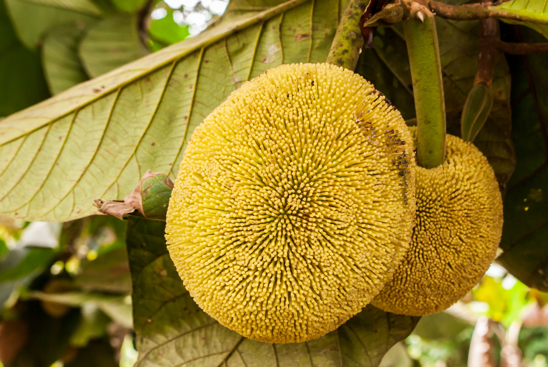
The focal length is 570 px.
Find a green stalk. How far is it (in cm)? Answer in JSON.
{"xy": [426, 86], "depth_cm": 23.6}
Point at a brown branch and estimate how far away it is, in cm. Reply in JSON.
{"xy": [486, 52], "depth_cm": 27.8}
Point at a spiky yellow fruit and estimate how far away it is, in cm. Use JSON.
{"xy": [292, 204], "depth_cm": 20.6}
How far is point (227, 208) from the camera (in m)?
0.207
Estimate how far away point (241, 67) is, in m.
0.294
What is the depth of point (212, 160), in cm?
21.4
